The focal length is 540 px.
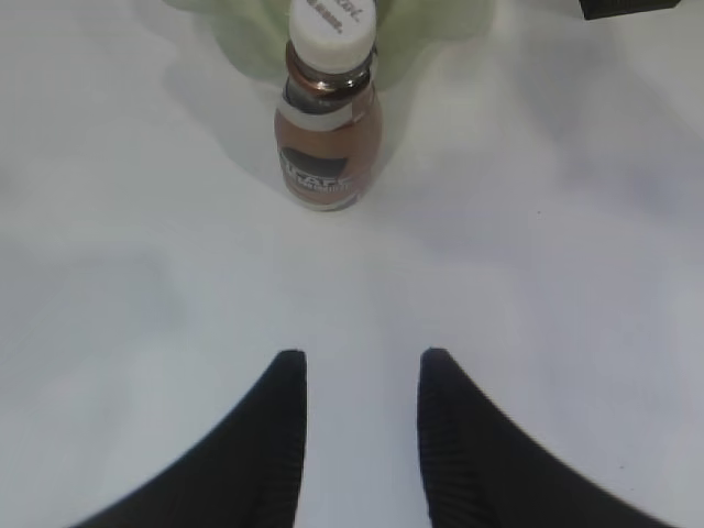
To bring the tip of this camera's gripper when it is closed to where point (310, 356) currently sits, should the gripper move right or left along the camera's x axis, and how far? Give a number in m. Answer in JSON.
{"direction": "left", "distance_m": 0.028}

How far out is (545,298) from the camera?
1.142ft

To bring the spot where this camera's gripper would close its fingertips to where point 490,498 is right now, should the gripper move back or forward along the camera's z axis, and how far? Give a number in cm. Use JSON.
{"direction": "back", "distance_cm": 5.4}

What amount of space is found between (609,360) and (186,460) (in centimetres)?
32.5

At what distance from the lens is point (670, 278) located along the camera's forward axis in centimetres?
35.5

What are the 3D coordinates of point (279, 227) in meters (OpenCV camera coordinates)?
(-0.047, -0.012, 0.349)

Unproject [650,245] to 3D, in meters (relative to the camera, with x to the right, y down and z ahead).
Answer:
(0.196, 0.000, 0.360)

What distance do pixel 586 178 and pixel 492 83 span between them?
9.2cm

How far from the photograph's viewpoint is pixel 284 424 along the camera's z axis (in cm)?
9.1

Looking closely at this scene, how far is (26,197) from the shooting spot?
13.57 inches

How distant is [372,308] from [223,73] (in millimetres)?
189

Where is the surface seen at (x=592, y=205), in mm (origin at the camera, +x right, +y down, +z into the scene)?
(160, -27, 364)

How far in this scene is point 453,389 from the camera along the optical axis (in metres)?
0.097

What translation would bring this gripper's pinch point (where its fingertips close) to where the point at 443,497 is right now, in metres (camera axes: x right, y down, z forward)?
(0.013, 0.012, -0.026)

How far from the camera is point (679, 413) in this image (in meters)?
0.337

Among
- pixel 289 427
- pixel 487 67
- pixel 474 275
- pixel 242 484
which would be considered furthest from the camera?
pixel 487 67

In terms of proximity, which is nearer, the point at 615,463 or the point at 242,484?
the point at 242,484

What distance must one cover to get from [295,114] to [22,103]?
222 mm

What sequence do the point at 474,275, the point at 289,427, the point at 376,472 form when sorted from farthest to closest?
the point at 474,275, the point at 376,472, the point at 289,427

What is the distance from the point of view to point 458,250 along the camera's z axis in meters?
0.352

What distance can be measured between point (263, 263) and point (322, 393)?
0.290 ft

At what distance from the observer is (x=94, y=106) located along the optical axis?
14.20 inches

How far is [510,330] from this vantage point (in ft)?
1.123

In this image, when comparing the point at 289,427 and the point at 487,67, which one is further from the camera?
the point at 487,67

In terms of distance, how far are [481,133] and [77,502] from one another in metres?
0.335

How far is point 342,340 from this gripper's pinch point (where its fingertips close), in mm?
217
